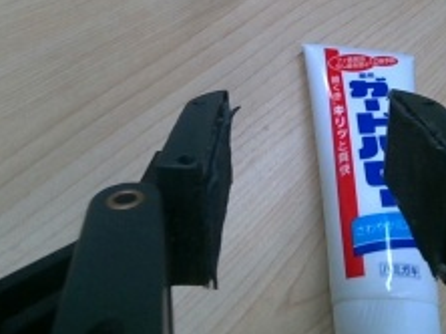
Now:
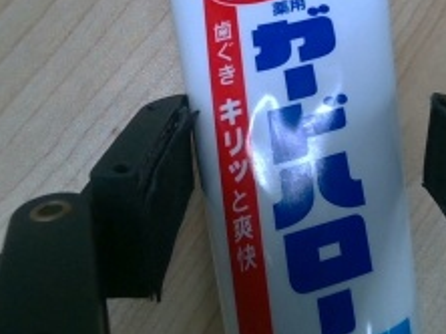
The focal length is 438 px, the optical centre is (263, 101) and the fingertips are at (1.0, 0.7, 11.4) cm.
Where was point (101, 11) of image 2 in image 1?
[266, 70]
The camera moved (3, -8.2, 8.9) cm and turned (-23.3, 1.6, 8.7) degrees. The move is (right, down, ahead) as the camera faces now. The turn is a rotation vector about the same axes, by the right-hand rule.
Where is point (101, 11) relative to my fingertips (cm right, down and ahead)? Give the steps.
Same point in image 1: (266, 70)
Lens distortion: small
Without the rotation = (266, 70) rotated by (23.3, -1.6, -8.7) degrees = (233, -124)
Shift in y = -124 - 11 = -135 px
Pixels from centre = -124 - 101 = -225 px
Depth = (focal length × move down - pixels from centre × move ahead) / shift = (438 × (-8.2) - (-225) × 8.9) / (-135) = (-3591.6 - (-2002.5)) / (-135) = -1589.1 / (-135) = 11.8 cm
Right of the camera = (x - centre x) × depth / focal length = (101 - 263) × 11.8 / 438 = -4.4 cm
Down from the camera = (y - centre y) × depth / focal length = (11 - 101) × 11.8 / 438 = -2.4 cm
From the fingertips = (right, down, depth) - fingertips = (-4.4, -2.4, 11.8) - (1.0, 0.7, 11.4) = (-5.4, -3.1, 0.4) cm
Between the fingers? no
